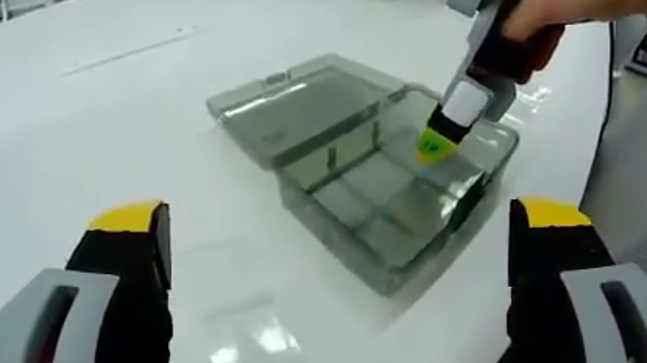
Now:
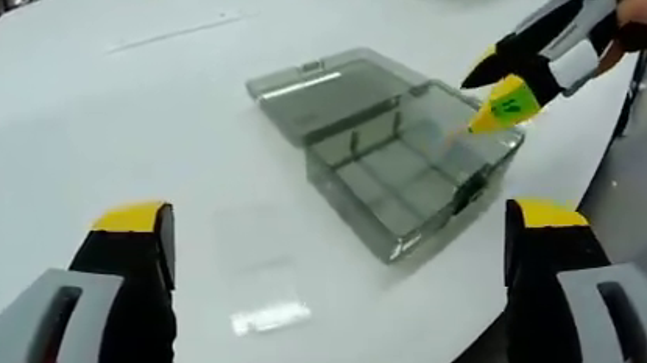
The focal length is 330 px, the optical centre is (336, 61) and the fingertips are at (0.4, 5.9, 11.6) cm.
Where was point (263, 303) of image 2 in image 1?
[247, 342]
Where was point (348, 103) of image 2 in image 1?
[320, 117]
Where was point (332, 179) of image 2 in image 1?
[310, 203]
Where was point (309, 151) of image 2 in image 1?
[281, 174]
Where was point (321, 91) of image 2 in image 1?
[289, 104]
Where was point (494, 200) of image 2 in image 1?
[494, 210]
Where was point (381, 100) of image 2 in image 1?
[356, 110]
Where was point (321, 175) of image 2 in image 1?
[297, 199]
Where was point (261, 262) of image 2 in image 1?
[239, 300]
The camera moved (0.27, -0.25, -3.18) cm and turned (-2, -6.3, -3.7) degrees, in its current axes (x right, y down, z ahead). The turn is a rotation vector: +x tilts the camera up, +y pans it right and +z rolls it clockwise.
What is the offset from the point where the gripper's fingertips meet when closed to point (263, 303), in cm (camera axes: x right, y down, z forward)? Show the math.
Same point in image 1: (247, 342)
Lens distortion: too large to triangulate
Depth ≈ 16.9 cm
Right of the camera ≈ -4.8 cm
Down from the camera ≈ 15.9 cm
From the fingertips = (right, down, depth) − fingertips = (-4.8, 15.9, 16.9) − (0.4, 5.9, 11.6) = (-5.2, 10.0, 5.3) cm
Between the fingers? no
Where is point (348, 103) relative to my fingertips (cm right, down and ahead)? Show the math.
Same point in image 1: (320, 117)
Lens distortion: small
With the camera's turn undone = (320, 117) rotated by (2, 6.3, 3.7) degrees = (353, 105)
Parallax in x = 353 − 348 = 5 px, too small to triangulate
Depth ≈ 32.2 cm
Right of the camera = (x − centre x) × depth / focal length = (348 − 336) × 32.2 / 330 = 1.2 cm
Down from the camera = (y − centre y) × depth / focal length = (103 − 61) × 32.2 / 330 = 4.1 cm
From the fingertips = (right, down, depth) − fingertips = (1.2, 4.1, 32.2) − (0.4, 5.9, 11.6) = (0.8, -1.8, 20.6) cm
Between the fingers? no
